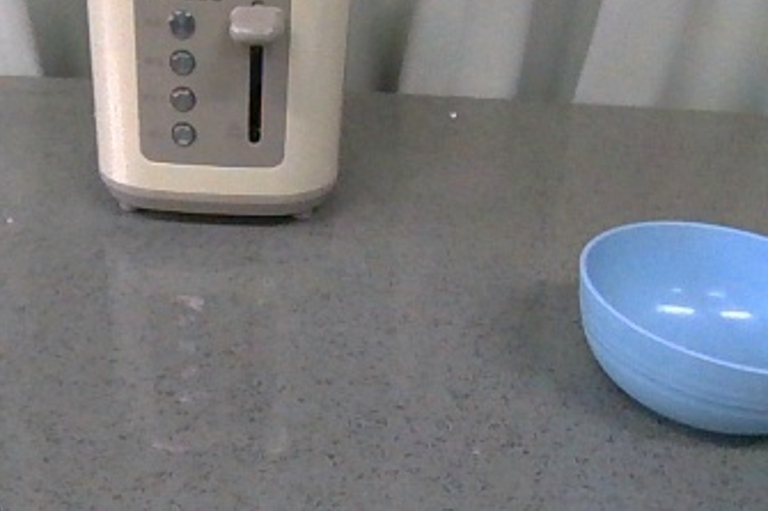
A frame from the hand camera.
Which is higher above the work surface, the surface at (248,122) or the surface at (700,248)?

The surface at (248,122).

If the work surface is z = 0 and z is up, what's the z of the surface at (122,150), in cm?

5.2 centimetres.

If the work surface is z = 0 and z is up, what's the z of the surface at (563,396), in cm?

0.0 centimetres.

